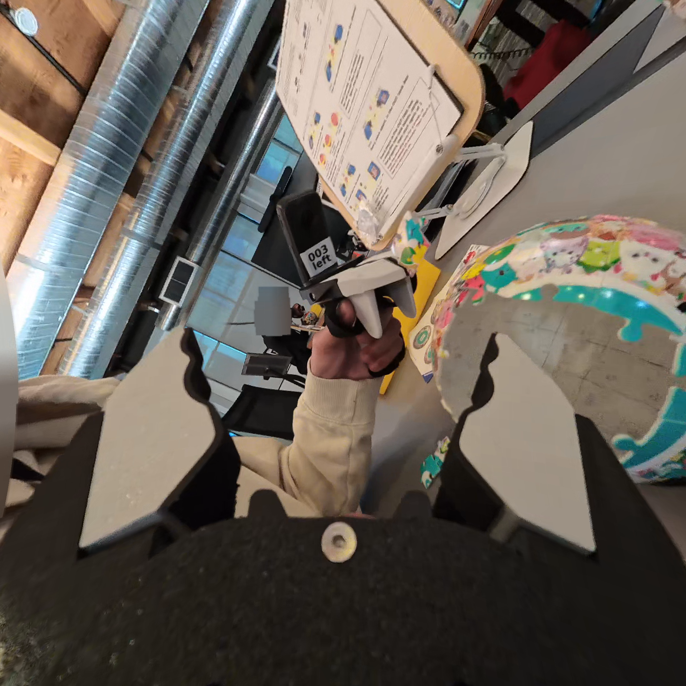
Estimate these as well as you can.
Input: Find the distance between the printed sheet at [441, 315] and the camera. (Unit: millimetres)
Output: Close to 160 mm.
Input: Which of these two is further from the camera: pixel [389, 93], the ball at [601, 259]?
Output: Looks like pixel [389, 93].
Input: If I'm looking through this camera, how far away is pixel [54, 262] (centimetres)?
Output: About 228.2 cm.
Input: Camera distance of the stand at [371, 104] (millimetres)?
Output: Looks like 457 mm.
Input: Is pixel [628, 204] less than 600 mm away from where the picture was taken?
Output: yes
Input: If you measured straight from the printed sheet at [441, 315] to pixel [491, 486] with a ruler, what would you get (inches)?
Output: About 4.4 in, straight-line.
